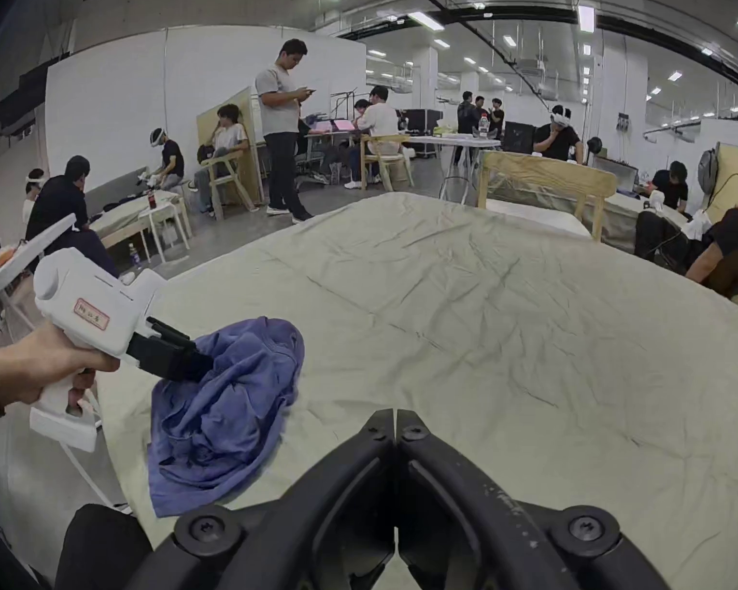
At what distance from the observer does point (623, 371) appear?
275 mm

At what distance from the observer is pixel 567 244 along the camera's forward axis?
644mm

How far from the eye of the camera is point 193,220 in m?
2.841

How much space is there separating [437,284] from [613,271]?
0.491m

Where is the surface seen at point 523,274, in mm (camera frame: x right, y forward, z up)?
(322, 512, 43)

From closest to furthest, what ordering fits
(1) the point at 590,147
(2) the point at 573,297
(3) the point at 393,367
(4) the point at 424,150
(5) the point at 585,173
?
1. (3) the point at 393,367
2. (2) the point at 573,297
3. (5) the point at 585,173
4. (1) the point at 590,147
5. (4) the point at 424,150

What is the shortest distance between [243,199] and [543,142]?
3262 millimetres

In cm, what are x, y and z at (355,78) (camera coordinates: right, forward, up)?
(-44.8, 497.5, 488.1)

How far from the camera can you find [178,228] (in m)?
2.187

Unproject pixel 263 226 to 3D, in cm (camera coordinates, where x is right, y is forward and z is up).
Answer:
(-96.8, 234.4, 61.3)

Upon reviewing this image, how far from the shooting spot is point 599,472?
17.9 centimetres

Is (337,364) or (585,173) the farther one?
(585,173)

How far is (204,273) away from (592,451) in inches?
30.91

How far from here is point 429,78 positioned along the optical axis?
5938 millimetres

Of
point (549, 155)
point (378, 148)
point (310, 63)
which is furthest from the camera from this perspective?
point (310, 63)

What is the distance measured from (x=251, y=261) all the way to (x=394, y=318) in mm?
395

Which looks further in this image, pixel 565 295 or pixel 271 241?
pixel 271 241

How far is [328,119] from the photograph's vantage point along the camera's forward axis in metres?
3.427

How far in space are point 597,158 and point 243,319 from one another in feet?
20.604

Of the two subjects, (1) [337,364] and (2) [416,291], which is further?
(2) [416,291]

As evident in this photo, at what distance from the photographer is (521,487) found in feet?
0.642

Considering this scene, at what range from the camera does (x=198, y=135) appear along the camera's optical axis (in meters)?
3.242

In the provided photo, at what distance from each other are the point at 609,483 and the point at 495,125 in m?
5.832
